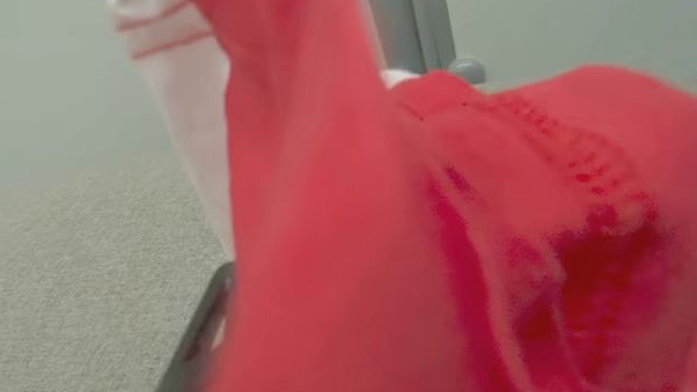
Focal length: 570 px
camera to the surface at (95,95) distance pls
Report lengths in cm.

Roughly 74.2 cm.

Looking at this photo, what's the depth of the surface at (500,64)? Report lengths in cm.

Roughly 64.1 cm.

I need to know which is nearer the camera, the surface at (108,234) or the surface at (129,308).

The surface at (129,308).

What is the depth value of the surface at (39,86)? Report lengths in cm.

Roughly 74.3 cm.

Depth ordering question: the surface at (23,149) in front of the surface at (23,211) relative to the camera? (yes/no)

No.

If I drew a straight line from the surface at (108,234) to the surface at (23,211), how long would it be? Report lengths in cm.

Roughly 12.5 cm.

